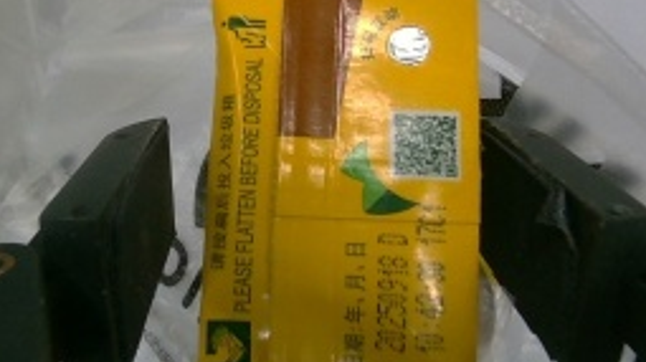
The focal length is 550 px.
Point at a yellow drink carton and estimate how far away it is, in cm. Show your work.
Position in the image: (343, 92)
Edge pixels: (203, 202), (480, 202)
Apparent size = 480 - 203 = 277 px
True size ~ 4.0 cm
Distance = focal length * true size / apparent size = 550 * 4.0 / 277 = 7.9 cm
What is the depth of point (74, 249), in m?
0.068
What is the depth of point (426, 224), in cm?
7.6
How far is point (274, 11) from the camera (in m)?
0.085
